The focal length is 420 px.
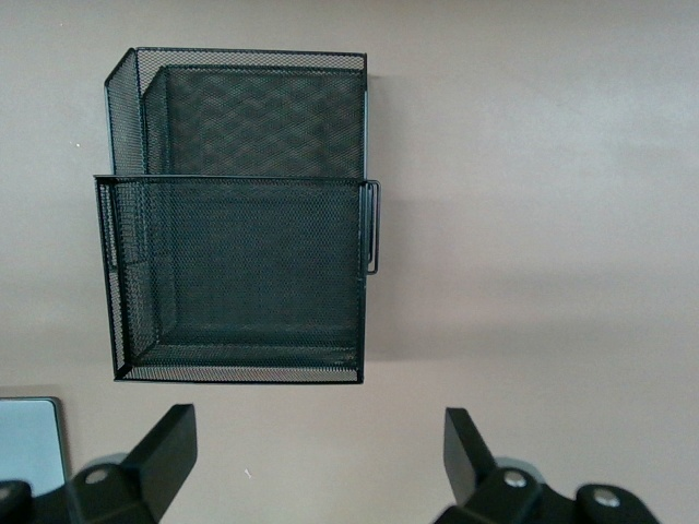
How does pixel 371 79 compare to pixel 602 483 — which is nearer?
pixel 371 79

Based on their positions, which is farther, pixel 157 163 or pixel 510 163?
pixel 510 163

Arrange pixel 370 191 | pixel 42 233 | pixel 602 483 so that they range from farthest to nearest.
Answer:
pixel 602 483
pixel 42 233
pixel 370 191

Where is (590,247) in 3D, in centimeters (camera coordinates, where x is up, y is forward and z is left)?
(2.2, 55.2, -31.3)

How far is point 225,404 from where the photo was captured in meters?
0.58

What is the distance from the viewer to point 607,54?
20.09 inches

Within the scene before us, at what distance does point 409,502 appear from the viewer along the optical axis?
61.4 cm

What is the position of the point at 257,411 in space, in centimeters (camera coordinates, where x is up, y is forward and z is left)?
(-20.5, 58.5, 13.2)

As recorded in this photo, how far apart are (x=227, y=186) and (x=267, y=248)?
91 mm

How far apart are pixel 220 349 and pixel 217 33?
0.38 m

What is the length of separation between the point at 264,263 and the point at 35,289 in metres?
0.31

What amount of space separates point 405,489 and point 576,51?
2.055 feet

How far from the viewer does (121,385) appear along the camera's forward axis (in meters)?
0.58

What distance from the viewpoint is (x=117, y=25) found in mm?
496

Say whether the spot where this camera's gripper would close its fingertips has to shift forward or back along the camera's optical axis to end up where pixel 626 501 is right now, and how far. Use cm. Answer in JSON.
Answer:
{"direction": "back", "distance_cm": 7.0}

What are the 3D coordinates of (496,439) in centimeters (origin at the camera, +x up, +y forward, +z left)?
(-25.0, 59.8, -20.5)

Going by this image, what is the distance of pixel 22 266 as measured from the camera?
545 millimetres

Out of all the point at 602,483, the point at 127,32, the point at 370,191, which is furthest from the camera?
the point at 602,483

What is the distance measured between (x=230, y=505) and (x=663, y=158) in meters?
0.76

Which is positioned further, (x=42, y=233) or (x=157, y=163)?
(x=42, y=233)

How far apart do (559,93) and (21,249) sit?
71.1 centimetres

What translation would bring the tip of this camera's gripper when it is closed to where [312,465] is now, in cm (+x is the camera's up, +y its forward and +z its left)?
(-22.9, 43.8, 4.6)

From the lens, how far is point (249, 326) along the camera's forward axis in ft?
1.82

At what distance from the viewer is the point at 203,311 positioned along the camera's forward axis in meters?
0.55

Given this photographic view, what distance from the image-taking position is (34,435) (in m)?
0.58

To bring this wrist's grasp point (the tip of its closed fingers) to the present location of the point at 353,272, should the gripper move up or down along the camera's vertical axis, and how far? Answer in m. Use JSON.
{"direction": "up", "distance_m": 0.049}

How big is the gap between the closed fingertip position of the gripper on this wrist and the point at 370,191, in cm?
26.8
